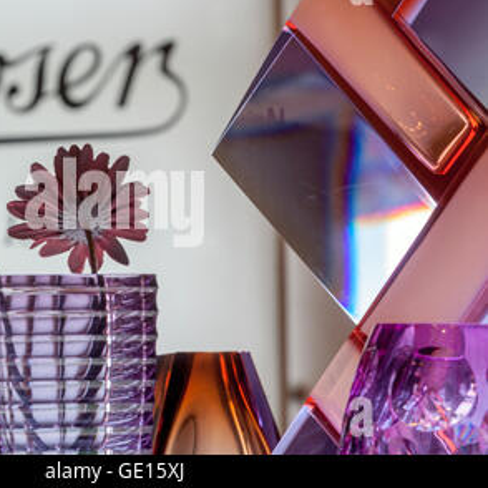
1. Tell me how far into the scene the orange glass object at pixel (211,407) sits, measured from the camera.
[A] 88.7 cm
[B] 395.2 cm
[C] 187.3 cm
[A] 88.7 cm
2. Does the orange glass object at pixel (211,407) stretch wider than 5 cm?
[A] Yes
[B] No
[A] Yes
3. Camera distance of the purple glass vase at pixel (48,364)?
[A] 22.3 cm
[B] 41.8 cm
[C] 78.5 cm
[C] 78.5 cm
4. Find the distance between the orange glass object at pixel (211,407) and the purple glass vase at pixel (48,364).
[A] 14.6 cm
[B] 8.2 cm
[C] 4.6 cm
[A] 14.6 cm
